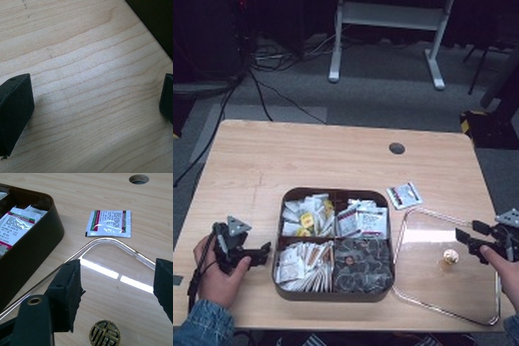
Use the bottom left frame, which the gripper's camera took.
Looking at the picture, what's the actual width of the single sachet at [109, 223]?
1. 115 mm
2. 81 mm
3. 161 mm
4. 58 mm
Answer: 2
